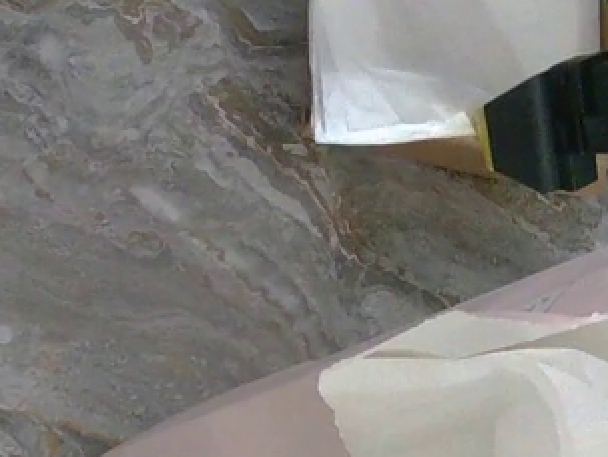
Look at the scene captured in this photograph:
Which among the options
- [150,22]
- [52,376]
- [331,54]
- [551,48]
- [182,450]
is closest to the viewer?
[182,450]

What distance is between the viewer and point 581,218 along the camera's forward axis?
553mm

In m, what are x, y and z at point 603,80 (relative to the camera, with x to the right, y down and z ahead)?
(0.136, -0.067, 0.384)

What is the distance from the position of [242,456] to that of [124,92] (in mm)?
329

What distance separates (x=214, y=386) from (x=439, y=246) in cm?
17.3

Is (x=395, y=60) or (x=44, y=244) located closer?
(x=44, y=244)

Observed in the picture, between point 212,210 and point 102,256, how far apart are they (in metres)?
0.07

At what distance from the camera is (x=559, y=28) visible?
1.856ft

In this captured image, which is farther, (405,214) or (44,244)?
(405,214)

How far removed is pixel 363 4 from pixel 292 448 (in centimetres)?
35.7

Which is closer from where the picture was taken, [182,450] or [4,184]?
[182,450]

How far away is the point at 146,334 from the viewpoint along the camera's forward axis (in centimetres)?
42.2

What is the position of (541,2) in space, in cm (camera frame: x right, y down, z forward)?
(16.0, -15.4, 56.8)

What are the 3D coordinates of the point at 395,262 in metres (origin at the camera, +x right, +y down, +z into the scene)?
(0.055, 0.021, 0.492)

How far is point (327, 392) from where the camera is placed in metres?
0.13

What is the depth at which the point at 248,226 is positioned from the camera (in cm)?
46.4

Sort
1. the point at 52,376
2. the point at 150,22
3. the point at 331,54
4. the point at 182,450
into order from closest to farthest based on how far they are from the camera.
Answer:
the point at 182,450 < the point at 52,376 < the point at 331,54 < the point at 150,22

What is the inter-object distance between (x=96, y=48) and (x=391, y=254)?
21.9 centimetres

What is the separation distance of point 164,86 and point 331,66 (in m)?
0.11

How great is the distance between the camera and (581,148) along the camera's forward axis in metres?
0.40

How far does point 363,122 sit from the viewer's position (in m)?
0.44

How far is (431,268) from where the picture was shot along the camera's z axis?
50.0 cm

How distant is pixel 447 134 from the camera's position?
1.507ft
